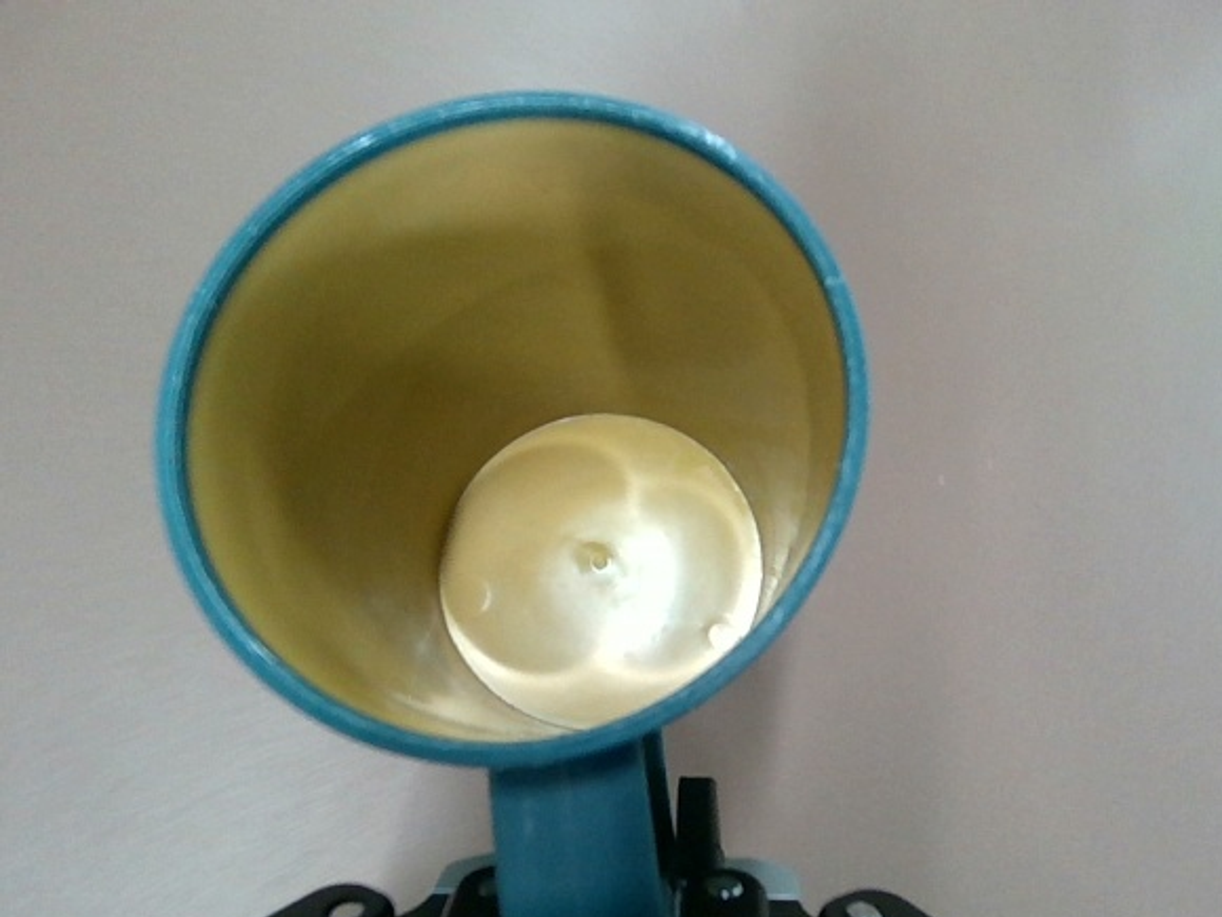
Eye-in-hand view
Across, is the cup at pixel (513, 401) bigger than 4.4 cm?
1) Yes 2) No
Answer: 1)
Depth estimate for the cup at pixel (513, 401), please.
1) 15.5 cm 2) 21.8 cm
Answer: 1)
